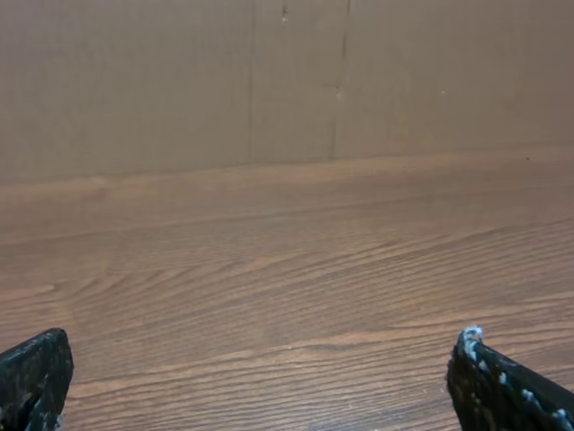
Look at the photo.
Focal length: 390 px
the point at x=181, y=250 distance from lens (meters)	0.42
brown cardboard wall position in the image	x=264, y=83
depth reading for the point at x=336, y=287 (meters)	0.39
